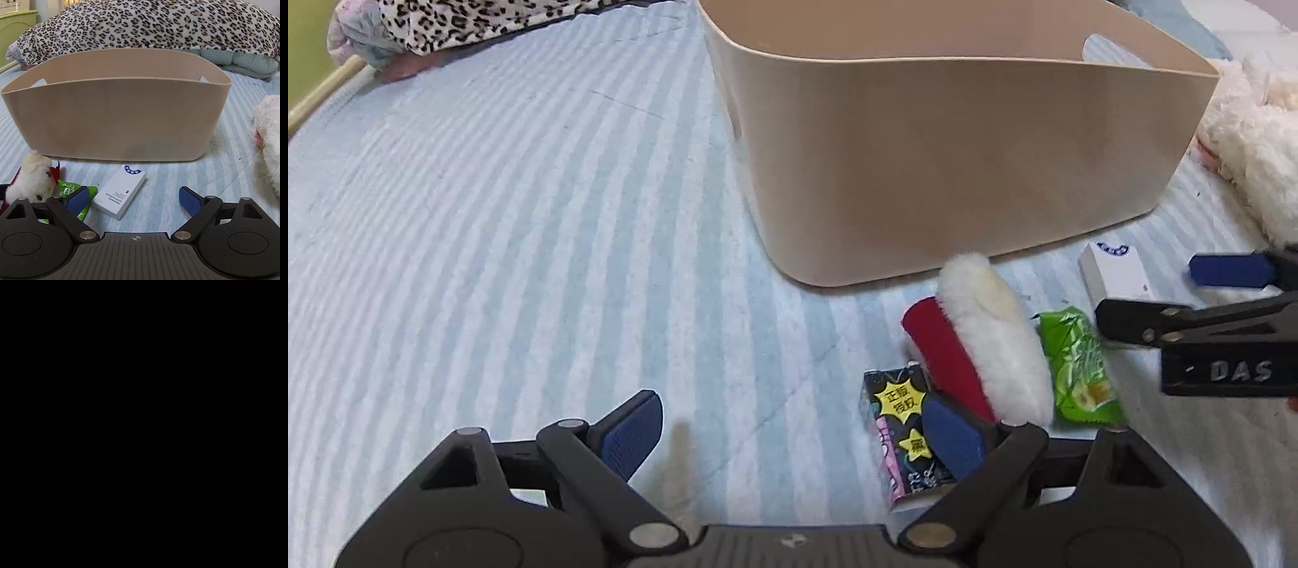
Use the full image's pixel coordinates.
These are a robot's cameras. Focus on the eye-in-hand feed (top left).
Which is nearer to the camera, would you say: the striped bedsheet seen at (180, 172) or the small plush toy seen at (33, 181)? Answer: The small plush toy.
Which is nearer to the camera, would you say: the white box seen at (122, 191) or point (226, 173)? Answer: The white box seen at (122, 191).
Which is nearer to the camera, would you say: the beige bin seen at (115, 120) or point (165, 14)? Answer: The beige bin seen at (115, 120).
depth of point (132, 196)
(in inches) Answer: Approx. 6.3in.
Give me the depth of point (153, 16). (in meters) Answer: Approx. 0.465m.
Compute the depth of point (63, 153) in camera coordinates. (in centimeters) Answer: Approx. 20.1cm.
